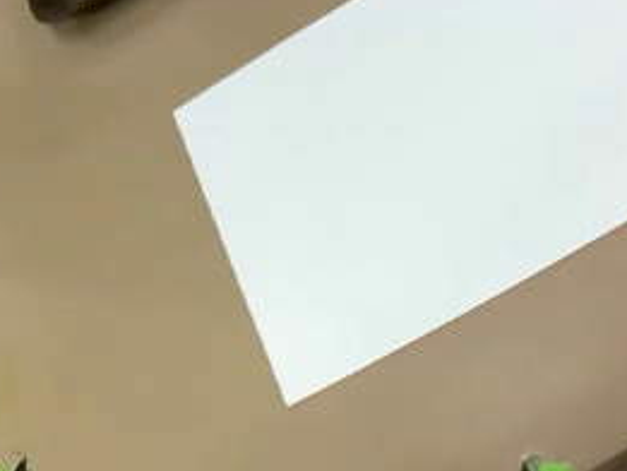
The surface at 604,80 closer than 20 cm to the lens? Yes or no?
no
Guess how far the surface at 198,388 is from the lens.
Roughly 46.6 cm.
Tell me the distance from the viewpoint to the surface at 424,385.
Somewhere near 41.8 cm.
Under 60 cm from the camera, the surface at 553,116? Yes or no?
yes
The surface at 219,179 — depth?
50.8 cm.
